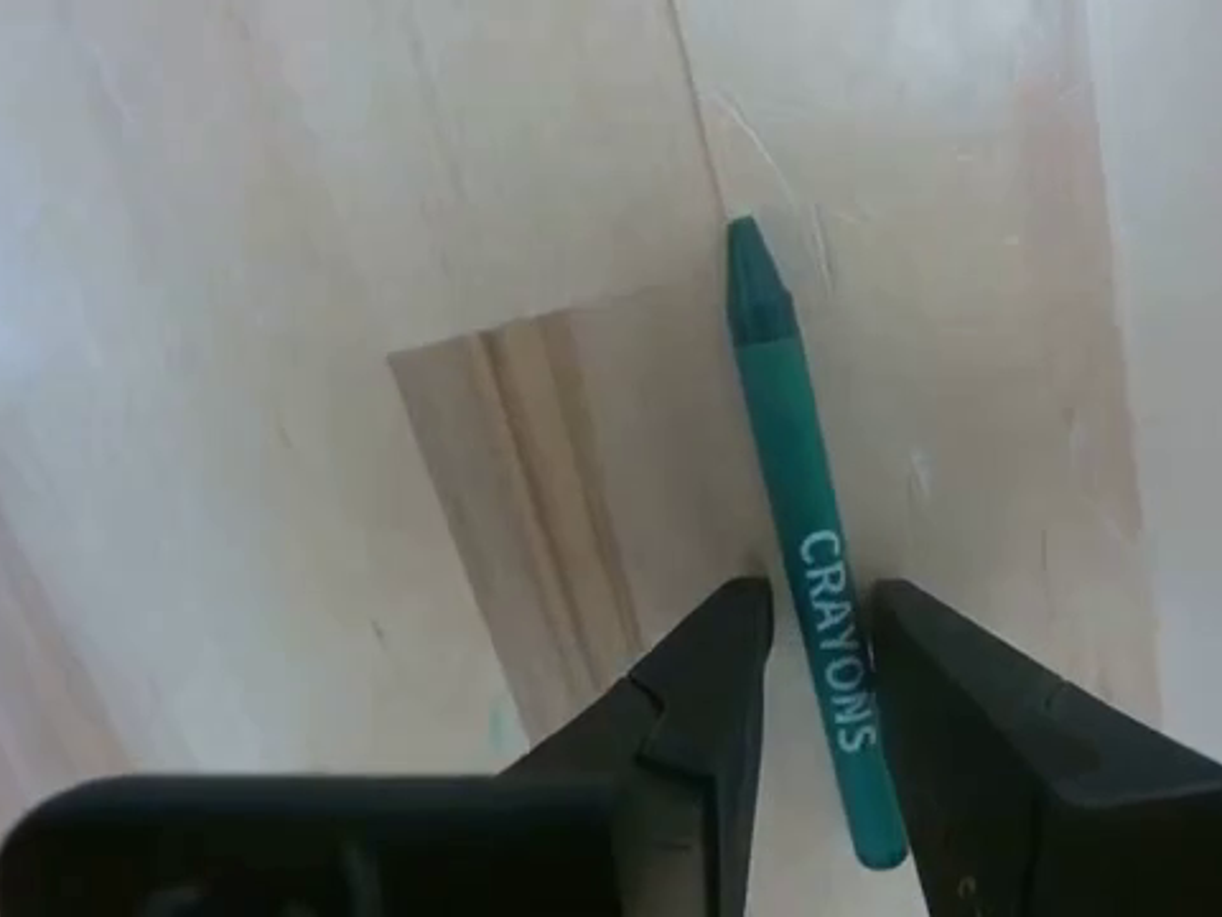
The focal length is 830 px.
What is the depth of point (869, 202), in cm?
9.4
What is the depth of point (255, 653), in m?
0.110
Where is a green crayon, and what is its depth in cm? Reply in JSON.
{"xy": [795, 485], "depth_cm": 9.9}
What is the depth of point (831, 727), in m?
0.105
